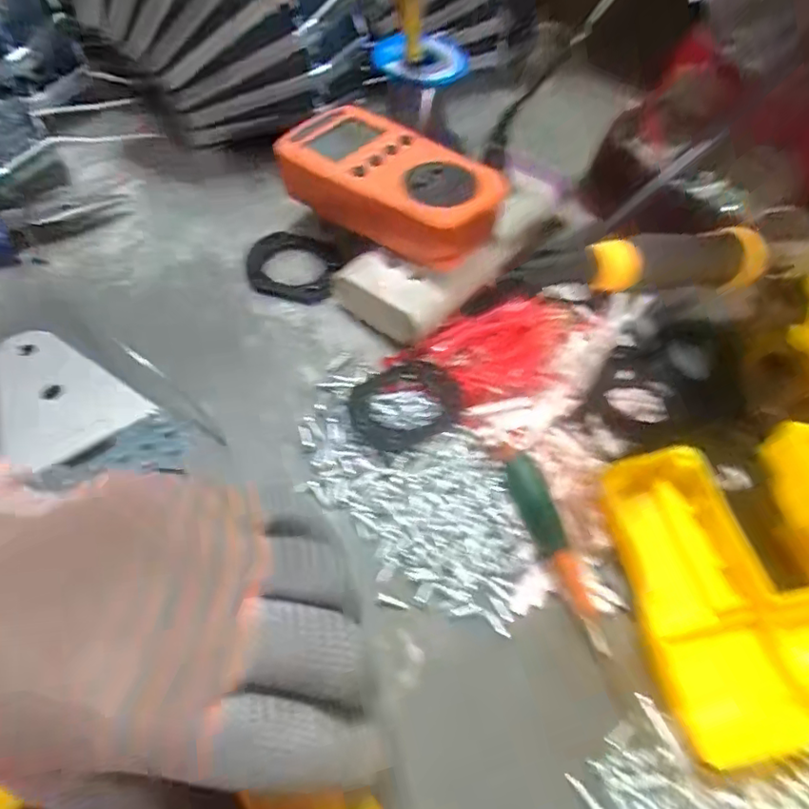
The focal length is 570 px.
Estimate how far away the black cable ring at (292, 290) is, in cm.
35.0
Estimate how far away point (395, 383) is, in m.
0.28
